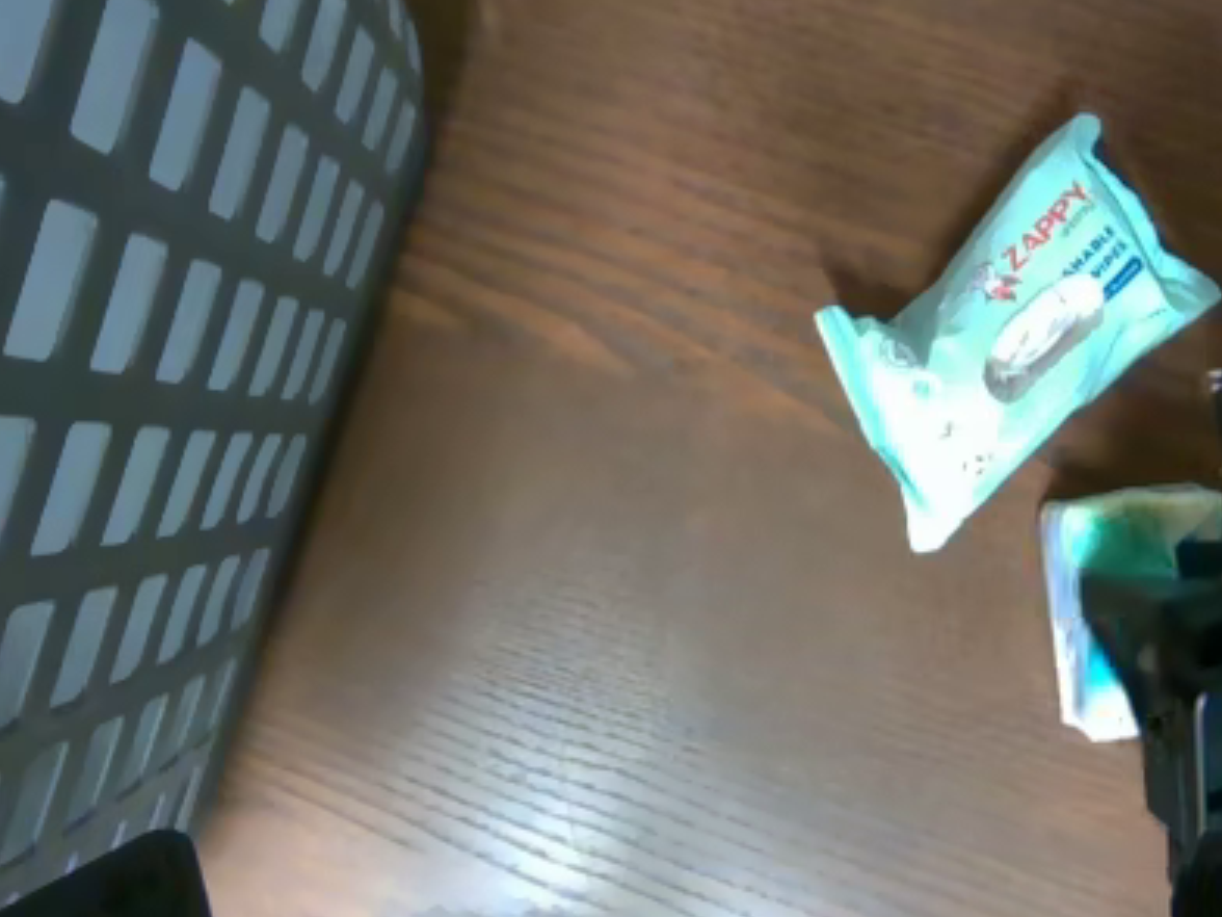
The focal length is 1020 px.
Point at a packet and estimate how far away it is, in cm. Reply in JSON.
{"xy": [1064, 294], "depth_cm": 29.7}
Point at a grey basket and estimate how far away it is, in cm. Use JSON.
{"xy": [45, 176], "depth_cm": 15.7}
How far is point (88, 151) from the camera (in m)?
0.165
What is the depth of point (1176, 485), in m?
0.318
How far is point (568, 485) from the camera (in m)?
0.349
